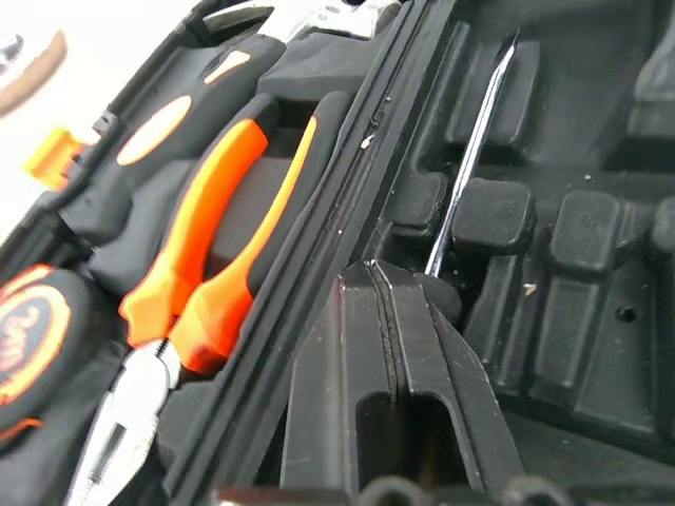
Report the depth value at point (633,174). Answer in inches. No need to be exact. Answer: approximately 4 in
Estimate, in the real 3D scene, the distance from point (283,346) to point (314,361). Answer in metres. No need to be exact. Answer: approximately 0.04 m
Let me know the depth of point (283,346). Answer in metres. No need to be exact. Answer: approximately 0.10 m
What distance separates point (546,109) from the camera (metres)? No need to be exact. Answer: approximately 0.13 m
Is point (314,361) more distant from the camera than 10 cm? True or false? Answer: false
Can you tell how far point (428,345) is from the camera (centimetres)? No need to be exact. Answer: approximately 7 cm
